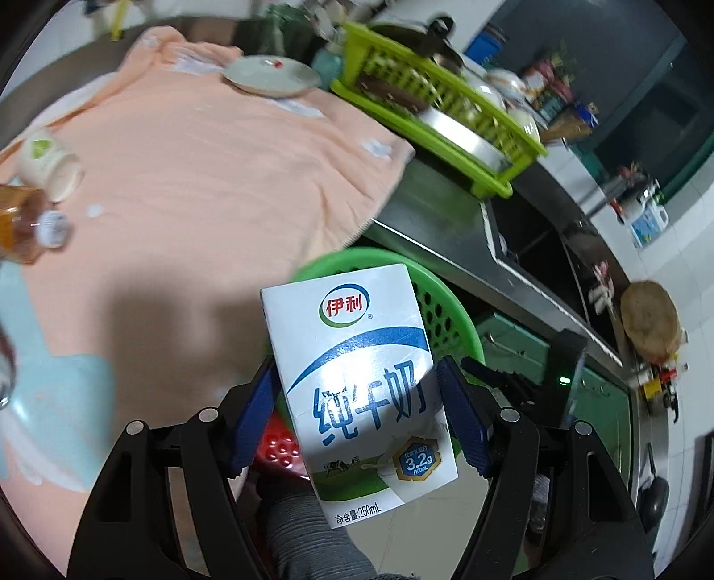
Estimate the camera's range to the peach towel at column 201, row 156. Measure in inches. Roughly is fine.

I'd estimate 10 in.

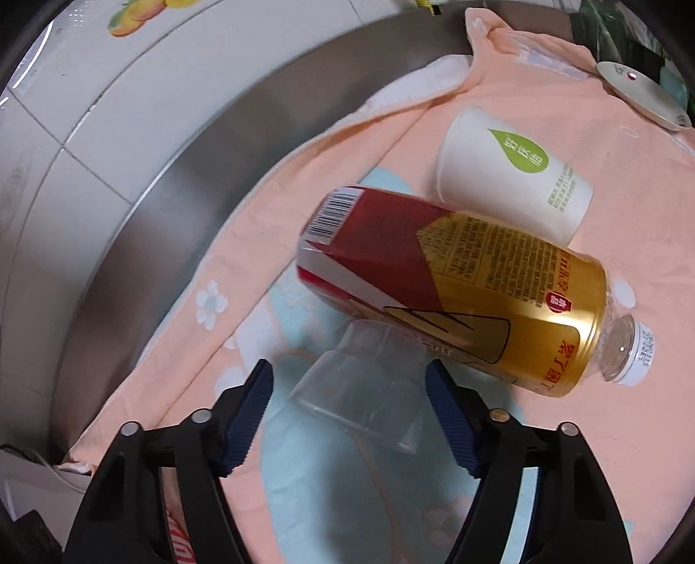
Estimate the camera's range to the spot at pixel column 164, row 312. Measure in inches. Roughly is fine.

I'd estimate 9 in.

